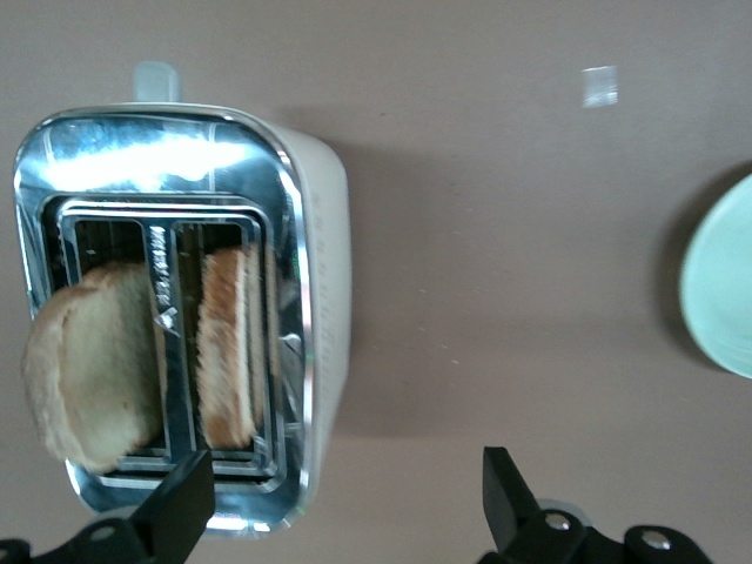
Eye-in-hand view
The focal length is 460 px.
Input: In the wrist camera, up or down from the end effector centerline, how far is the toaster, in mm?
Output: 106 millimeters up
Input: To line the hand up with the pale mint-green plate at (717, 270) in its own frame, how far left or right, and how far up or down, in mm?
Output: 301 millimeters to the right, 56 millimeters up
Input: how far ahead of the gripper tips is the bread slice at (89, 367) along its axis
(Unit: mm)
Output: 56 millimeters
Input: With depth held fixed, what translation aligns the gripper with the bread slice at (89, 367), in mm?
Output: 130 millimeters to the left, 19 millimeters up
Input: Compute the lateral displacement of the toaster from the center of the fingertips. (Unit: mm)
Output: 96 millimeters to the left
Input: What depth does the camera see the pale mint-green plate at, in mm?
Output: 389 millimeters
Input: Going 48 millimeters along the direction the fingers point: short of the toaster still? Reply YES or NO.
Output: YES
